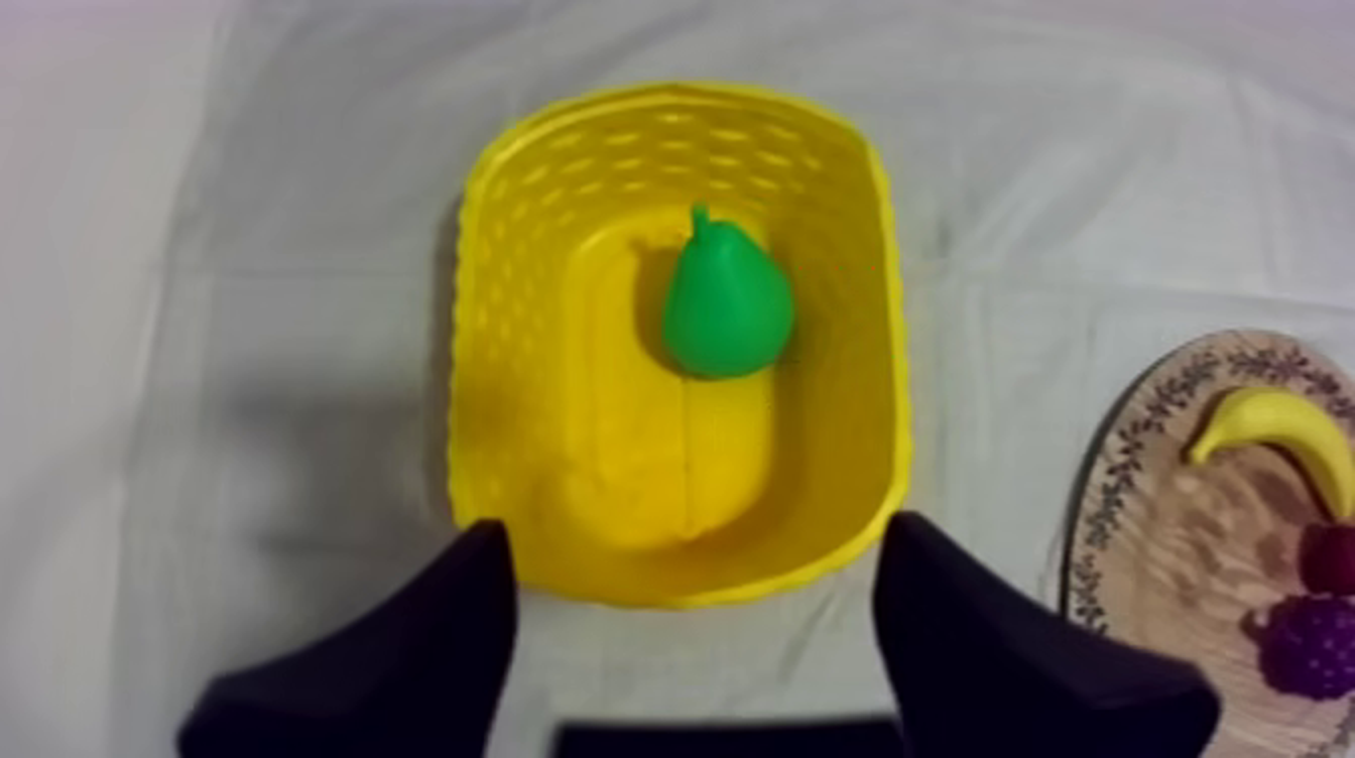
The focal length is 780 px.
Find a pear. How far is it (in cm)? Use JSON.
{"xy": [730, 303], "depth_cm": 38.1}
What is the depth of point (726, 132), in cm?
37.7
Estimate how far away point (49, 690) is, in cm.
34.8
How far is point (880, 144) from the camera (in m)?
0.463
